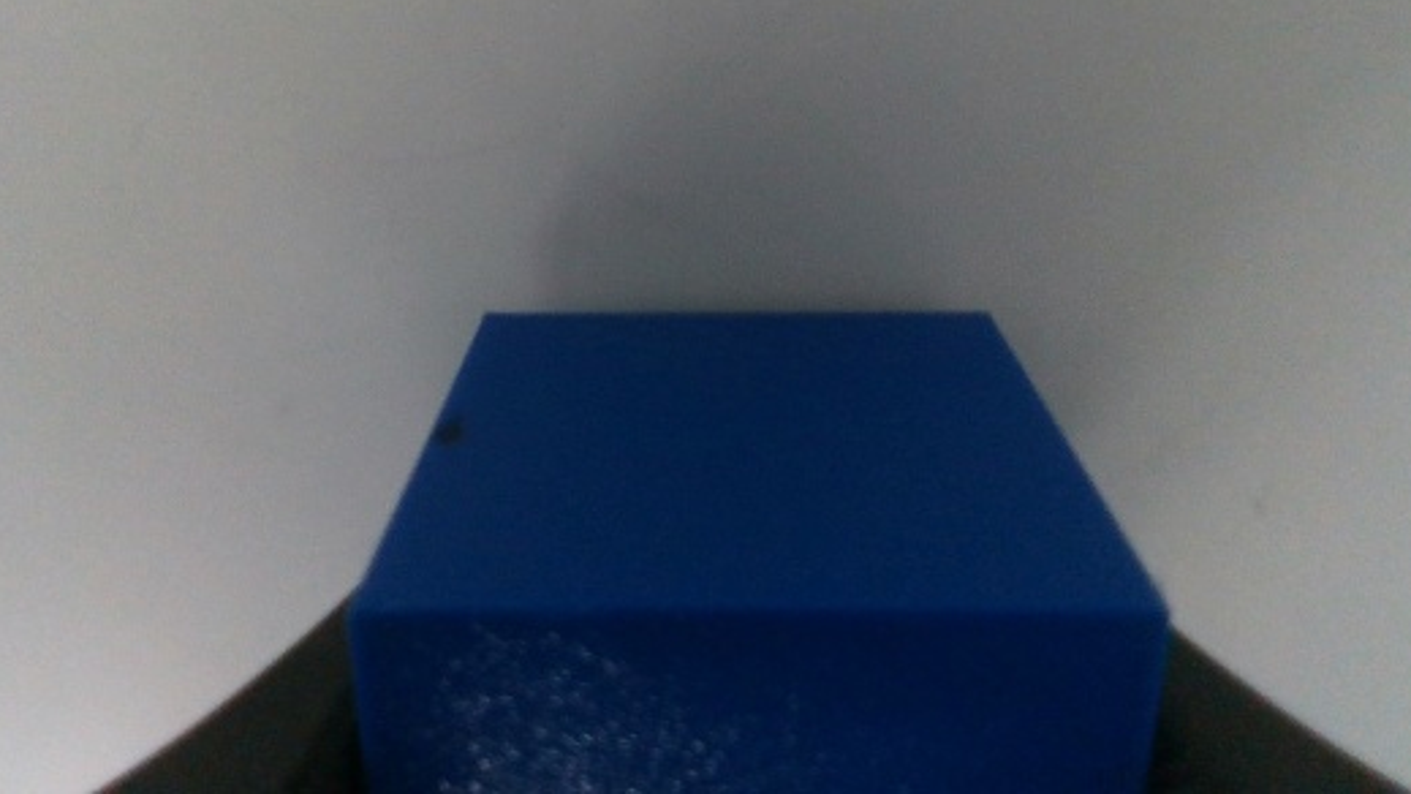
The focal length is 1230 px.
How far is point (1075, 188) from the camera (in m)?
0.118
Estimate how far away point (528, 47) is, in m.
0.114
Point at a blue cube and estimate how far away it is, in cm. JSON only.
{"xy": [757, 572], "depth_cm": 7.9}
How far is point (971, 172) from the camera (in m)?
0.117
